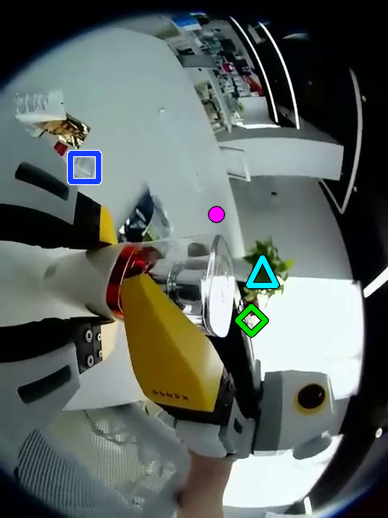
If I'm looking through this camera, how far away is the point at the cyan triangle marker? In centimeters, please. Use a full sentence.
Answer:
From the lens, the point at the cyan triangle marker is about 86.4 centimeters away.
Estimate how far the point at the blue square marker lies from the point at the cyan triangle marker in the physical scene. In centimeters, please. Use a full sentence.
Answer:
The segment joining the point at the cyan triangle marker and the point at the blue square marker has a length of 89.6 centimeters.
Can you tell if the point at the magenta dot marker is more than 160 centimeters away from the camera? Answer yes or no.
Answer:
No.
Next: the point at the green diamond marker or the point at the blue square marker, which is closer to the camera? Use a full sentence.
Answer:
Of the point at the green diamond marker and the point at the blue square marker, nearest the camera position is the point at the blue square marker.
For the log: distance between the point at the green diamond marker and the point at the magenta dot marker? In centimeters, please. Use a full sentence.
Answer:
A string stretched from the point at the green diamond marker to the point at the magenta dot marker would measure 120.7 centimeters.
